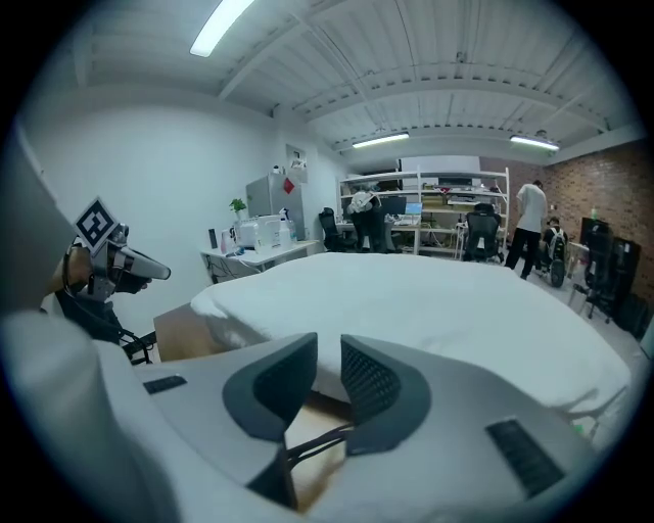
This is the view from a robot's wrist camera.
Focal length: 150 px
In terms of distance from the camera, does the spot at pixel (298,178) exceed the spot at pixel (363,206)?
yes

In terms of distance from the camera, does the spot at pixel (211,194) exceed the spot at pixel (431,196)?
no

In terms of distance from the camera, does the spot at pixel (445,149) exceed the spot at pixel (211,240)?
yes

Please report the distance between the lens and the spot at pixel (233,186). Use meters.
approximately 1.62 m

